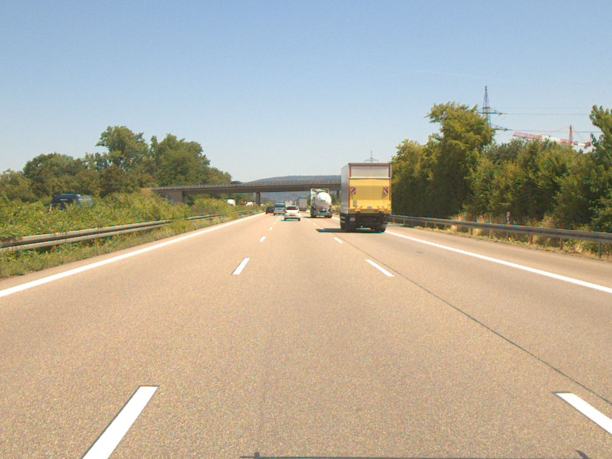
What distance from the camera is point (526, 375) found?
7958mm

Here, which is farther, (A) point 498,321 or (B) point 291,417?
(A) point 498,321

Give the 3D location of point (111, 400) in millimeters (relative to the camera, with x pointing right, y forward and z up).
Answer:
(-1531, 6803, -1280)

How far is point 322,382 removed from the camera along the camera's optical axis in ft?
24.7

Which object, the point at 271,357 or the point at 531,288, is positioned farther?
the point at 531,288

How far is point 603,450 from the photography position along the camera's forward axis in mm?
5523

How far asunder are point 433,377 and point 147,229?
32046 millimetres

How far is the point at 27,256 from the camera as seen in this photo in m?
19.7

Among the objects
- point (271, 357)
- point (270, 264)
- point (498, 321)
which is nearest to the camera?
point (271, 357)

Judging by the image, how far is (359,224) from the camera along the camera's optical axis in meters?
52.1

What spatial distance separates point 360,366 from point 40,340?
3729 millimetres

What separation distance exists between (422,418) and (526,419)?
2.46ft

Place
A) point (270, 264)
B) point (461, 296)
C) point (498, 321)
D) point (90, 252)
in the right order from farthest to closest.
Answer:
point (90, 252) > point (270, 264) > point (461, 296) > point (498, 321)

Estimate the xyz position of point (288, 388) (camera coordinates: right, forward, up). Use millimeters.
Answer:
(-150, 7230, -1271)

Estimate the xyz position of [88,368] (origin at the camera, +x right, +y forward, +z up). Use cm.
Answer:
(-201, 797, -123)

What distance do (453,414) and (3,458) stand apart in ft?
10.4

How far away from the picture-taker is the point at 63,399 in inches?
264

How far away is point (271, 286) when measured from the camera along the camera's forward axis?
53.2 ft

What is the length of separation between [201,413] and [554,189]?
129ft

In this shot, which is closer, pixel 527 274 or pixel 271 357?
pixel 271 357

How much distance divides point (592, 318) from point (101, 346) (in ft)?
22.4

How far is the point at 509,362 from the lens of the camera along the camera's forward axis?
8565mm

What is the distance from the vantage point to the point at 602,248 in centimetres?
2840
